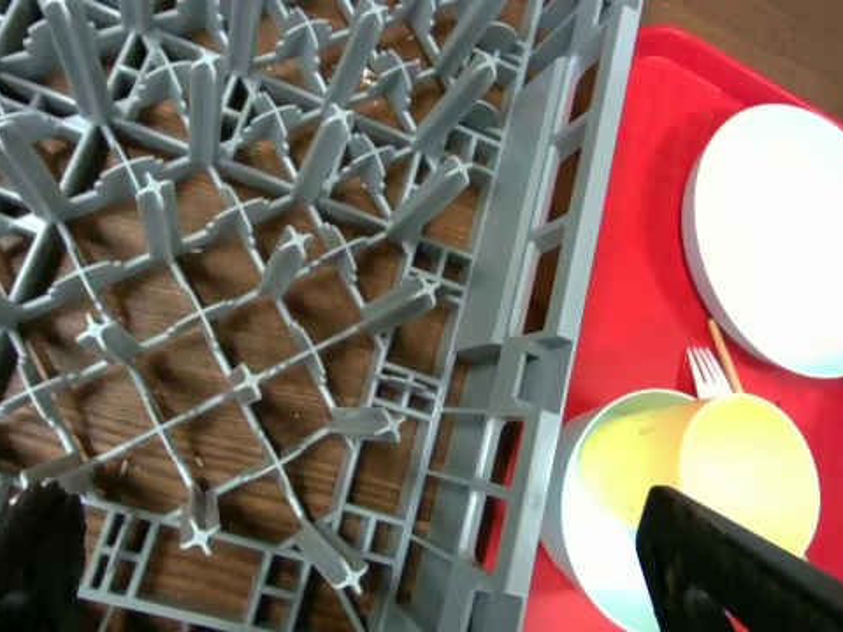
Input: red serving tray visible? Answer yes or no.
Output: Yes
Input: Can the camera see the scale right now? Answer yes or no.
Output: No
